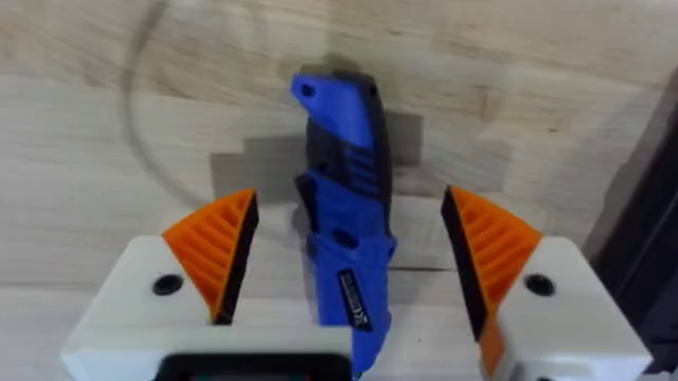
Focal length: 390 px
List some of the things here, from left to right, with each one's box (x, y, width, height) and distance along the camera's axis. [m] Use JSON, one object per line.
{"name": "blue folding utility knife", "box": [291, 72, 105, 303], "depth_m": 0.212}
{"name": "black plastic object", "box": [593, 108, 85, 265], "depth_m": 0.275}

